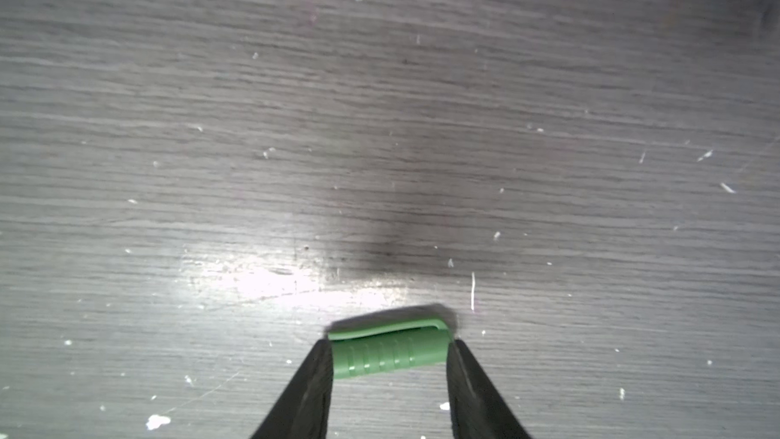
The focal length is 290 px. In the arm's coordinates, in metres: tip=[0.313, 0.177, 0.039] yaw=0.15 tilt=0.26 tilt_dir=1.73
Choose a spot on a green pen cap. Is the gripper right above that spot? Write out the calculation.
Green pen cap: pixel (390, 355)
Going straight down, the gripper lands at: (389, 301)
Error right in the picture ≈ 0.001 m
Error up in the picture ≈ -0.018 m
Picture right, in the arm's axes = (cos(yaw), sin(yaw)) = (cos(0.15), sin(0.15)) = (0.989, 0.149)
Picture up, in the arm's axes = (-sin(yaw), cos(yaw)) = (-0.149, 0.989)
Move = error right · picture right + error up · picture up = 0.001 · (0.989, 0.149) + (-0.018) · (-0.149, 0.989) = (0.004, -0.018) m
Goal = tip + move = (0.313, 0.177) + (0.004, -0.018) = (0.317, 0.159) m
Distance to move = √(0.004² + (-0.018)²) = 0.018 m
Lined up (within 0.02 m)? 0.018 < 0.02, so yes
